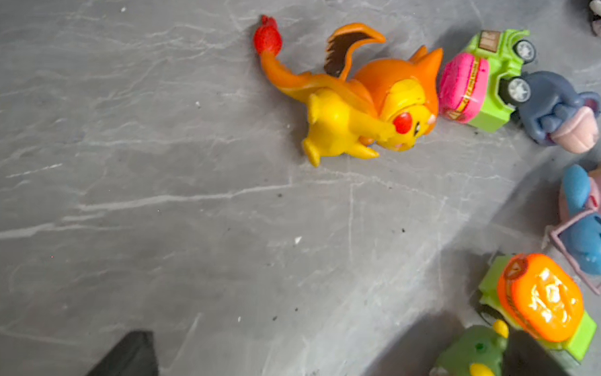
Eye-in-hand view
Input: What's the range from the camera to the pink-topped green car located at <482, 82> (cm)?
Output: roughly 20.0 centimetres
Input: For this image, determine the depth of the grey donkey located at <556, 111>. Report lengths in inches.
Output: roughly 8.1 inches
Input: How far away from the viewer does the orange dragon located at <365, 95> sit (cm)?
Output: roughly 17.8 centimetres
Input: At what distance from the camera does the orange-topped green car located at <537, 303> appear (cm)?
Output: roughly 18.0 centimetres
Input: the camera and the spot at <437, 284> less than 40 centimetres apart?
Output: yes
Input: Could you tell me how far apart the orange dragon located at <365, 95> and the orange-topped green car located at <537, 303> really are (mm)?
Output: roughly 101 millimetres
